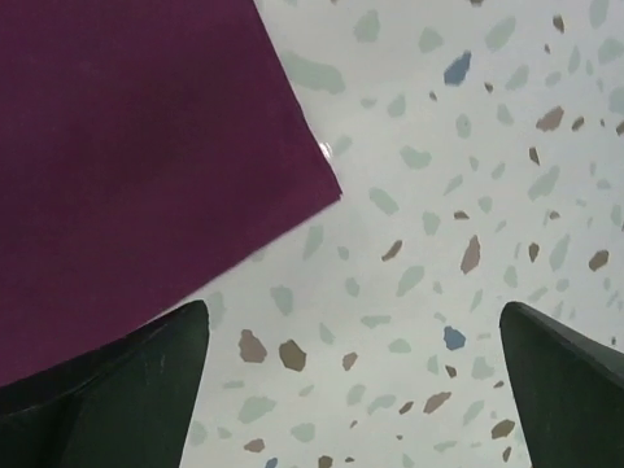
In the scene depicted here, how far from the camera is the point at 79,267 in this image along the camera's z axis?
8.30 inches

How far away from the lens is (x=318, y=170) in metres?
0.238

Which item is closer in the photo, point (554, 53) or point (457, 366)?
point (554, 53)

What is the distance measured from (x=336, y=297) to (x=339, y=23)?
13.0 centimetres

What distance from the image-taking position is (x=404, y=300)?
11.04 inches

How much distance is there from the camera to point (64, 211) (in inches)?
7.98

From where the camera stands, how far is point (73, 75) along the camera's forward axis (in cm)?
19.1

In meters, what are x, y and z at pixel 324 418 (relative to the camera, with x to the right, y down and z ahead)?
(0.007, 0.103, 0.283)

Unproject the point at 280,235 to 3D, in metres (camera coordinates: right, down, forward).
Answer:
(-0.014, 0.001, 0.241)

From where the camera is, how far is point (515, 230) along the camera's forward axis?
29.7 centimetres

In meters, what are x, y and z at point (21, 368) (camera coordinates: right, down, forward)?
(-0.117, 0.055, 0.213)

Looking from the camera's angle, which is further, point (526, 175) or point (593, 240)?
point (593, 240)

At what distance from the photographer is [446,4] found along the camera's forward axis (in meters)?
0.239

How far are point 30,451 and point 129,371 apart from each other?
0.030m

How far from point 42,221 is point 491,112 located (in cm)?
21.5

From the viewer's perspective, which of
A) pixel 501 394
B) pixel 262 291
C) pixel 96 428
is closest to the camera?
pixel 96 428

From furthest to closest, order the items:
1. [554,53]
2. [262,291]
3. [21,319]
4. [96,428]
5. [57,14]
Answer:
[554,53], [262,291], [21,319], [57,14], [96,428]

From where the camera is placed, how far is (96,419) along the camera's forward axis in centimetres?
8.9

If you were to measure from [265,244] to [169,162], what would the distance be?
5.6 centimetres

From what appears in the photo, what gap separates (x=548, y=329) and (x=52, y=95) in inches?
7.09

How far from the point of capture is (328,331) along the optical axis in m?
0.267

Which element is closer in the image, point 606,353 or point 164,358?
point 606,353

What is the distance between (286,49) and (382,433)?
22.2cm
